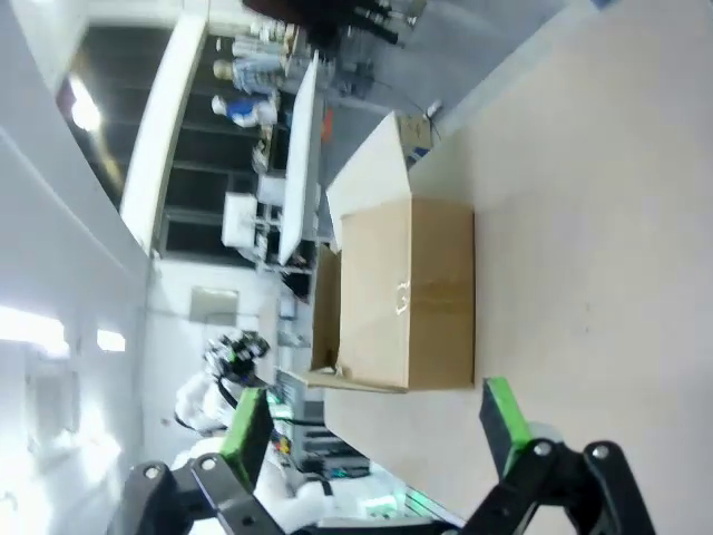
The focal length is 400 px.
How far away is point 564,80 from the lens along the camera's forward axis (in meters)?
0.38

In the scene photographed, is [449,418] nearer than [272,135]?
Yes

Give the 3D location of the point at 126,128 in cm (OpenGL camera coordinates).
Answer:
(-340.0, 220.3, -497.4)

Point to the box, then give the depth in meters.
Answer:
(407, 294), 0.497 meters

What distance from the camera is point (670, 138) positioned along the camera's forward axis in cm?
25.8

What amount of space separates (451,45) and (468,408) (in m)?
2.48

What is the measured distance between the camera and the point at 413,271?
0.50 metres

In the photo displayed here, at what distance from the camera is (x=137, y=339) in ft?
17.63

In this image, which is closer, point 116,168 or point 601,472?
point 601,472

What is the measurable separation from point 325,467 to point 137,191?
484.2cm

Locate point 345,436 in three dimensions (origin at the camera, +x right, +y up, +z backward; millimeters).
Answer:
(-31, -412, -1001)

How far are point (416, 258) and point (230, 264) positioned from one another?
6186 mm

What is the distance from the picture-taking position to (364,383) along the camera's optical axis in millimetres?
521

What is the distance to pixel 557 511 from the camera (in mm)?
337

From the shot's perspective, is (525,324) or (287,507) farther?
(287,507)

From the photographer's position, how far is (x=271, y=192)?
5.55 meters

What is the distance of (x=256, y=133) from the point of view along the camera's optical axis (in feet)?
21.37

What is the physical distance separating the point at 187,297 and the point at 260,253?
148.9 centimetres
